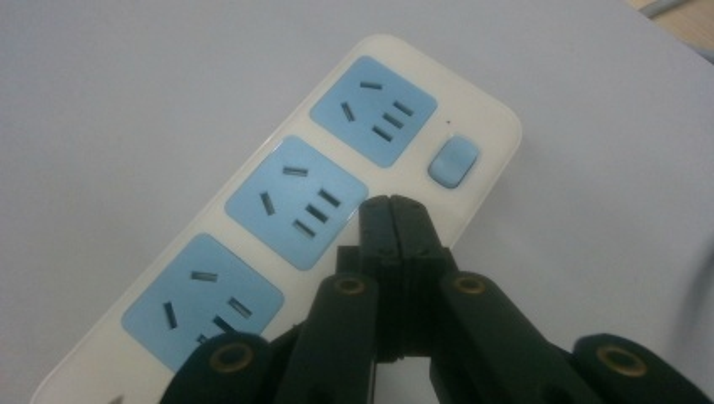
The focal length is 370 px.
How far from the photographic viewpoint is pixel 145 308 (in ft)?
0.34

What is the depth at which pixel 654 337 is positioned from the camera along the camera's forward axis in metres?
0.14

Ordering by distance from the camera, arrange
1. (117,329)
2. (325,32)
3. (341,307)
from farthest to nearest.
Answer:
(325,32)
(117,329)
(341,307)

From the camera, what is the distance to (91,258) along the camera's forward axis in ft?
0.44

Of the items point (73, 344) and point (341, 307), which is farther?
point (73, 344)

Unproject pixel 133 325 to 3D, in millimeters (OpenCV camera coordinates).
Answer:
(-62, 35, 101)

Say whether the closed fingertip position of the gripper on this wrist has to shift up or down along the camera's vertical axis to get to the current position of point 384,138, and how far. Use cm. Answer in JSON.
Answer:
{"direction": "up", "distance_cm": 2.7}

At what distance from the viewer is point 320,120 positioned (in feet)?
0.41

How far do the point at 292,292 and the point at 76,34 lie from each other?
6.27 inches

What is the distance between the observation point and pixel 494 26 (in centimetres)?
18.2

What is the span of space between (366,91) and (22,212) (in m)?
0.14

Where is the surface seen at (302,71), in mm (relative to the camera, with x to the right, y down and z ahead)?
(-24, -59, 166)

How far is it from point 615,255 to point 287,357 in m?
0.15

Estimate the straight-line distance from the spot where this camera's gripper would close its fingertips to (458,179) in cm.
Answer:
2.7

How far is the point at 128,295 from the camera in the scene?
10.5 centimetres

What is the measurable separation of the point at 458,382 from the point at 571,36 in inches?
7.48

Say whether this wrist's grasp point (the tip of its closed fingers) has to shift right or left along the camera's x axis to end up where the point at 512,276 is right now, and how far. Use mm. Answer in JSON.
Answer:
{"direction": "right", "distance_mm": 53}

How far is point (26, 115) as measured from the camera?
150 millimetres

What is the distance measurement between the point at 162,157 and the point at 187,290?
6.9cm

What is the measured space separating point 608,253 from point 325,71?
144mm

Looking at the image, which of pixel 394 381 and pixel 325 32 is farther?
pixel 325 32

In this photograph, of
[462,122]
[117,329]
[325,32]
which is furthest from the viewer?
[325,32]

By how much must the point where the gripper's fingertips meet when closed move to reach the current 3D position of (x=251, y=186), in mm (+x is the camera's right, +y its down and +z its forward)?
(-42, -12, 4)

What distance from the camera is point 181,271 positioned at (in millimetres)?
106

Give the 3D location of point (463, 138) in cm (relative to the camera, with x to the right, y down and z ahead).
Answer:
(3.5, -2.0, 11.9)

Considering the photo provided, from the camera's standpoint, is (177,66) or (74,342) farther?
(177,66)

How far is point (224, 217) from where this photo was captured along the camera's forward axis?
0.11m
